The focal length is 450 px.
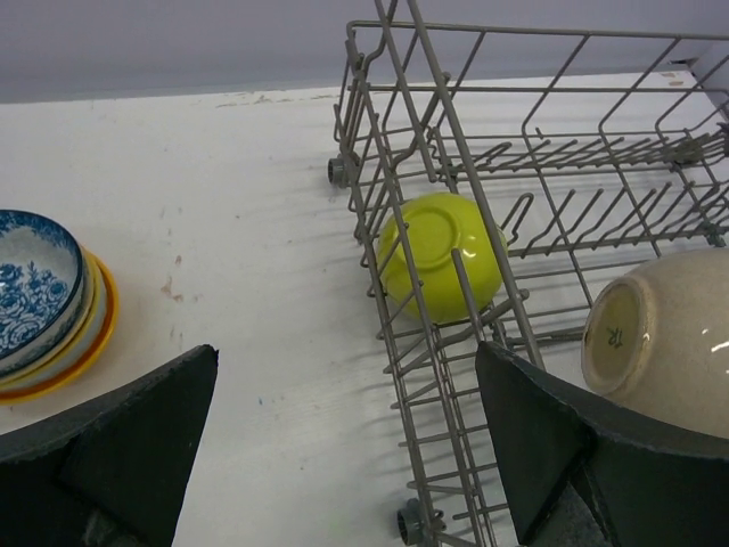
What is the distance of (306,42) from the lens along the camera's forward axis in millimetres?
496

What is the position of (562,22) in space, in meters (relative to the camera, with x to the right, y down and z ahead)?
(0.250, -0.335, 0.576)

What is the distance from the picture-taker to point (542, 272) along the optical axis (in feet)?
1.545

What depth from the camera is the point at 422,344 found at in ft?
1.362

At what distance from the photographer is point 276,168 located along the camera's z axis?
469 millimetres

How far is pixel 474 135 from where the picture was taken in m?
0.539

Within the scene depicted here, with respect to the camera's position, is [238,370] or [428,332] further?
[238,370]

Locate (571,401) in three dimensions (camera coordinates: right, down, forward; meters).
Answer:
(0.041, 0.026, 0.092)

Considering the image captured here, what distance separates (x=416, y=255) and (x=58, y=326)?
0.774ft

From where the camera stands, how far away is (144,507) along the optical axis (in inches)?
3.87

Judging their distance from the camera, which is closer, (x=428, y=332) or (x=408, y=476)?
(x=428, y=332)

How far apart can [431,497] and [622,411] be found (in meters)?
0.304

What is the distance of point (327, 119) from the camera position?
0.510 metres

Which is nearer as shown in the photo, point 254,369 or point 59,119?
point 254,369

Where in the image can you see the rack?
[517,31]

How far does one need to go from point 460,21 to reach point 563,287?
33.8cm

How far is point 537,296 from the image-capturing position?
1.501 feet

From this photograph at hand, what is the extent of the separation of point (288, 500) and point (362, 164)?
305mm
